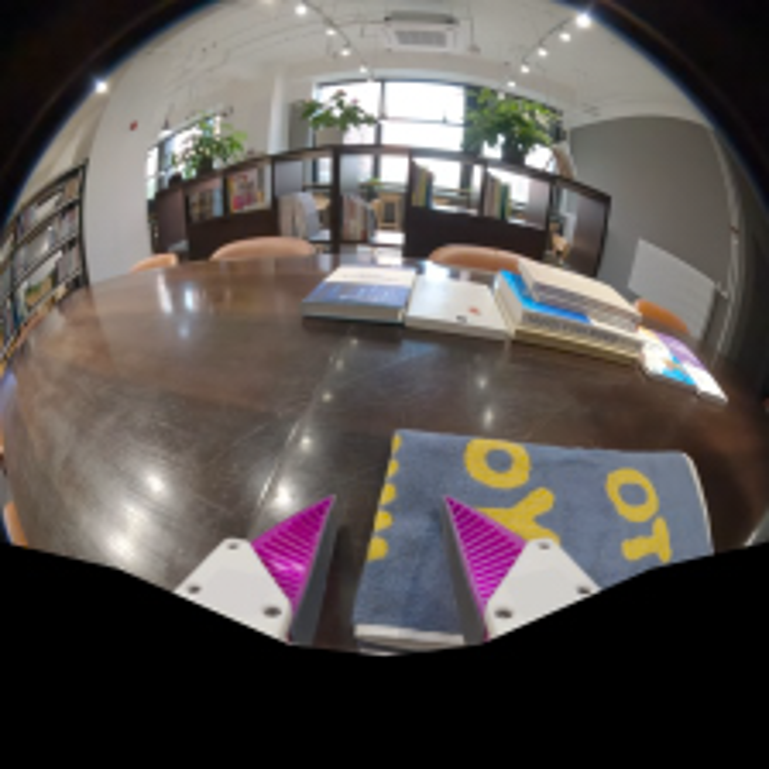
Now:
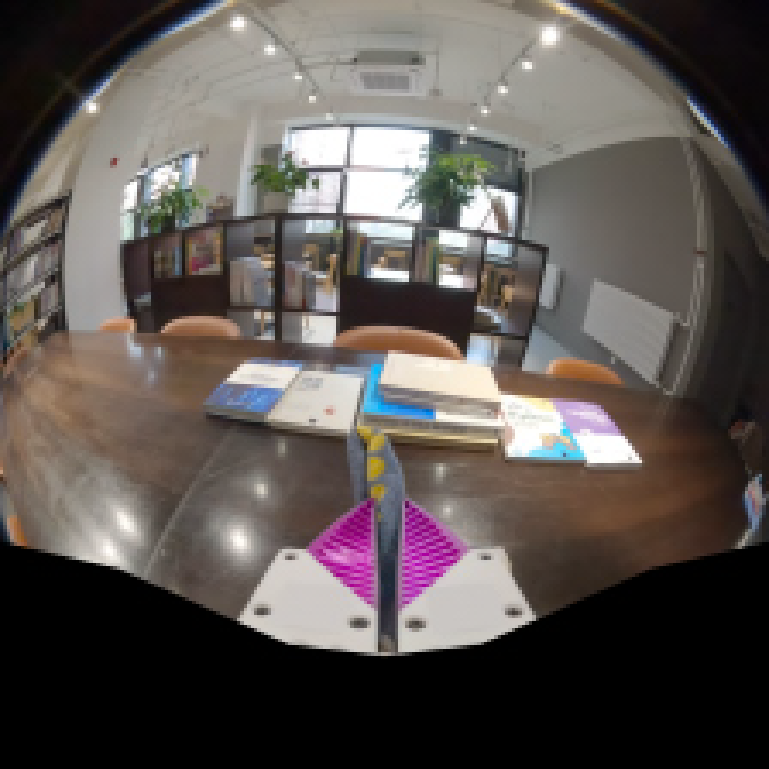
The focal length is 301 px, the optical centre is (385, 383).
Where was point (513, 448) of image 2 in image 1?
[649, 365]
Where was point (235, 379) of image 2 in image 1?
[337, 279]
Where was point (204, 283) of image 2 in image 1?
[250, 220]
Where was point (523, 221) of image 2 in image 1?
hidden
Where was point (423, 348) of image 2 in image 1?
hidden
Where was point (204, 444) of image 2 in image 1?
[314, 348]
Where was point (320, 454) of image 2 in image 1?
[484, 356]
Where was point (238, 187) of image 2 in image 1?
[268, 141]
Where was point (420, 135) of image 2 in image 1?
[454, 91]
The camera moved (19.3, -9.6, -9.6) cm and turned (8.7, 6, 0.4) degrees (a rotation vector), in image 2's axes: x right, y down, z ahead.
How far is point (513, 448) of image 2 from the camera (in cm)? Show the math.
In image 1: (649, 365)
Lens distortion: too large to triangulate
Depth ≈ 51.7 cm
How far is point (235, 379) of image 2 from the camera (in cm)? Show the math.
In image 1: (337, 279)
Lens distortion: too large to triangulate
Depth ≈ 60.8 cm
